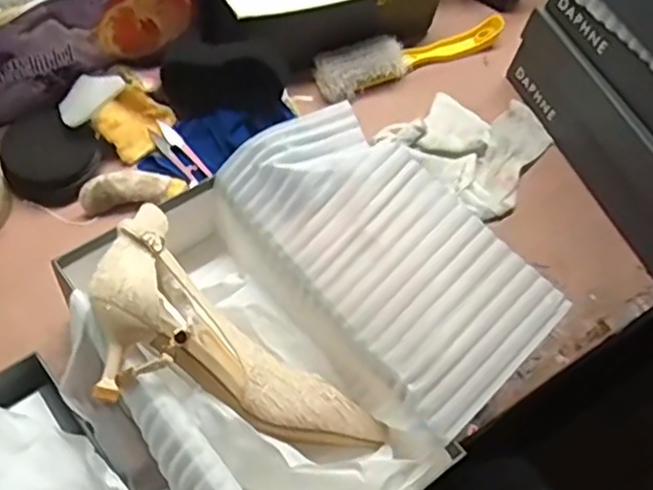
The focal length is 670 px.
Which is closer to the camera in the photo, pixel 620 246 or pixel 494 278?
pixel 494 278

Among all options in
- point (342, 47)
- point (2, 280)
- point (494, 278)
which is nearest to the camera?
point (494, 278)

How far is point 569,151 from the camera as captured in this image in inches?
28.47

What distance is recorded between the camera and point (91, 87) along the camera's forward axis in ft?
2.035

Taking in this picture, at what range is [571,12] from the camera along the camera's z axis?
2.187 ft

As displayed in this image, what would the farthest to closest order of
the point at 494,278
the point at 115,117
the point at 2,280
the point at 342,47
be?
the point at 342,47 > the point at 115,117 > the point at 2,280 > the point at 494,278

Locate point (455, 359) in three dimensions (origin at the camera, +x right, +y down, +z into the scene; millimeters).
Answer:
(91, 81, 489)

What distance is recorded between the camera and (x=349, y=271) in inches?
20.12

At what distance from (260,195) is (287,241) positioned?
4.3 cm

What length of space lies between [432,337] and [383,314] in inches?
1.49

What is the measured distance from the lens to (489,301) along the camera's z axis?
509 mm

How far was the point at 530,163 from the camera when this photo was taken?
0.713 meters

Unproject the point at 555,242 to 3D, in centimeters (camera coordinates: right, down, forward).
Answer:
(21.9, -0.3, 67.3)

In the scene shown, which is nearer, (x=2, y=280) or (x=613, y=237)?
(x=2, y=280)

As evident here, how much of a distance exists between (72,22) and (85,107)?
7.6cm

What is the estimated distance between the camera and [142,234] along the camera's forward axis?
471 mm

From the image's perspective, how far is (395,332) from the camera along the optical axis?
0.497 m

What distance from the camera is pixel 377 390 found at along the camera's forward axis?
51.3cm

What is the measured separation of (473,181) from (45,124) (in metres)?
0.425

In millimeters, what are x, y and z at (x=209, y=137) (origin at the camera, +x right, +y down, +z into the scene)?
(-118, -107, 664)

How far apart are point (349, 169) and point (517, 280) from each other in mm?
150

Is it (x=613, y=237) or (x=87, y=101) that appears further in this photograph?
(x=613, y=237)

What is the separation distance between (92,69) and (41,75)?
5.0cm
